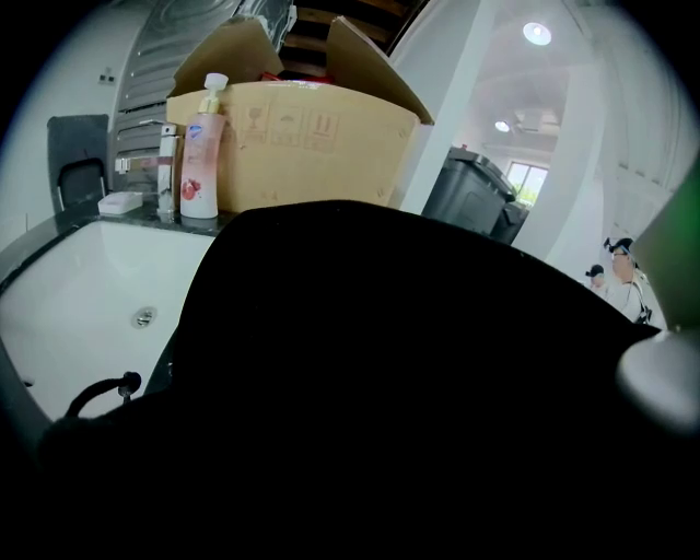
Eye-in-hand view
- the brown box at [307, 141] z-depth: 24 centimetres.
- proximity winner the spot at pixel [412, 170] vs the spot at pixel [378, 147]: The spot at pixel [378, 147].
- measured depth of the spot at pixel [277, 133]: 22 centimetres.
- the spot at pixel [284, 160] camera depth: 25 centimetres.
